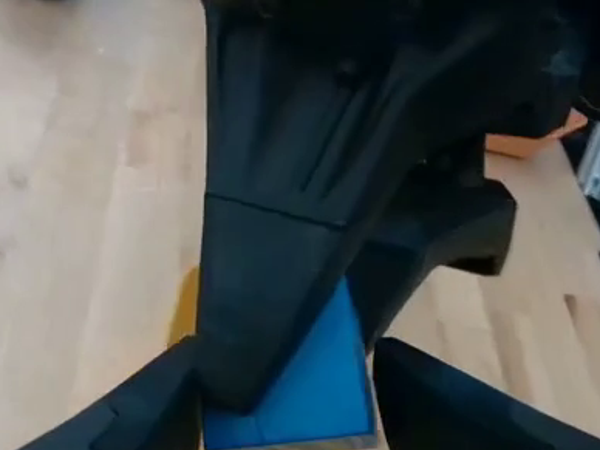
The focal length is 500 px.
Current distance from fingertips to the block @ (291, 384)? Approx. 1.8 centimeters
